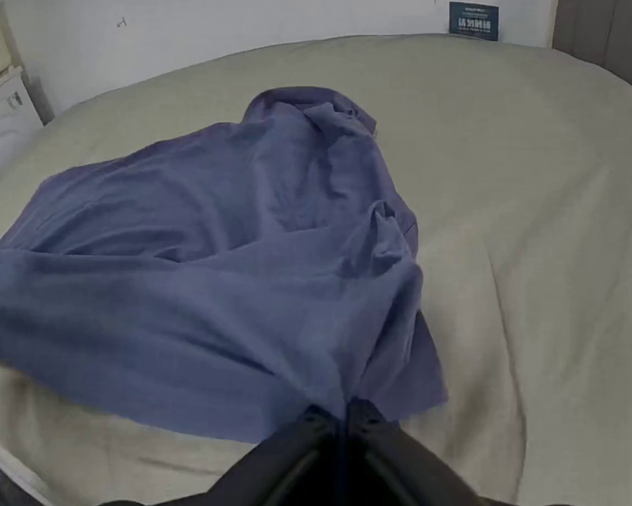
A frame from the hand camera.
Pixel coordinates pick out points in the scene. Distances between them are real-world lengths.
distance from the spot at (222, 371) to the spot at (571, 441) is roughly 215mm
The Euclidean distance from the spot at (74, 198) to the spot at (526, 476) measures 531mm.
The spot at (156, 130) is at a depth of 480mm.
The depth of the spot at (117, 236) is 265mm.
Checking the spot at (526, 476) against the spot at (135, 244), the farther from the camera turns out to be the spot at (135, 244).
